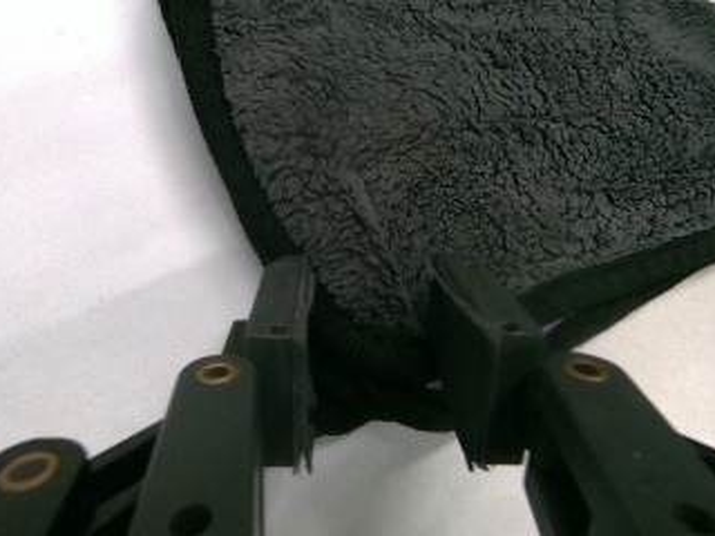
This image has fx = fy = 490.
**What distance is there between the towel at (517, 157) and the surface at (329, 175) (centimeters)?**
About 5.2 cm.

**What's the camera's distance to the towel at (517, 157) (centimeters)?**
I'd say 12.5 cm.

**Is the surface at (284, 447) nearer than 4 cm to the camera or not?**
No

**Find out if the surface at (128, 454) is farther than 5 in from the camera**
No

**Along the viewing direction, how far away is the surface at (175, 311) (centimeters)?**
The surface at (175, 311) sits about 10.7 cm away.

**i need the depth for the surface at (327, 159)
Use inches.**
4.1 in.

